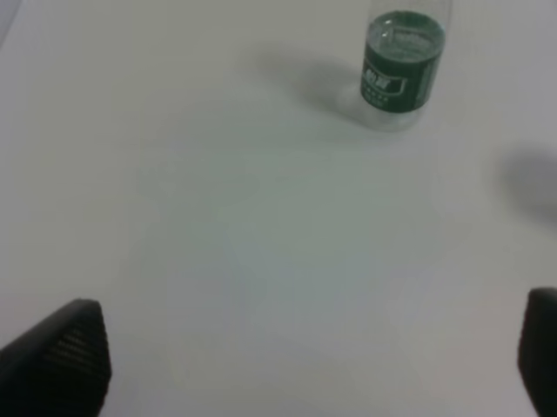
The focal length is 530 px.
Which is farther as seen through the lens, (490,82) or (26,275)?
(490,82)

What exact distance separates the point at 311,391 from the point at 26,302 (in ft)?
0.621

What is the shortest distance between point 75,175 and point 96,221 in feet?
0.168

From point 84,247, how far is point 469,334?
26.1 cm

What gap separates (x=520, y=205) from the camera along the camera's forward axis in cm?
39.1

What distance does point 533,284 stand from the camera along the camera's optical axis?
0.350m

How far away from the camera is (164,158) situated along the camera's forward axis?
1.381 ft

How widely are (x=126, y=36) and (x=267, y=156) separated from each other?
21.5 centimetres

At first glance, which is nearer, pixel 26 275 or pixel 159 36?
pixel 26 275

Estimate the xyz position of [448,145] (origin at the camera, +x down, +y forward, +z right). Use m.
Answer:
(-0.053, 0.429, 0.133)

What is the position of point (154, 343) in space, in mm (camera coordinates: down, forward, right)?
(81, 324, -79)

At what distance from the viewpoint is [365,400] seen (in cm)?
30.3

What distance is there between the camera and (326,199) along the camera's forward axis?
0.395 metres

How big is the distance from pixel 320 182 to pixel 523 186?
0.500 feet

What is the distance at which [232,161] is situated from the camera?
419 mm

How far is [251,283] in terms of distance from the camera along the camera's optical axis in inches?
13.79

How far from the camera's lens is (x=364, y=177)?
0.408 m

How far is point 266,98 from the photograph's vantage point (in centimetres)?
46.5

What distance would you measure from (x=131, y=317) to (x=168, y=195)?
0.331 ft

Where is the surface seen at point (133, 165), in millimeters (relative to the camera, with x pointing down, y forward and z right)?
(-36, 416, -118)

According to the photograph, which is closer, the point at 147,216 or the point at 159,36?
the point at 147,216
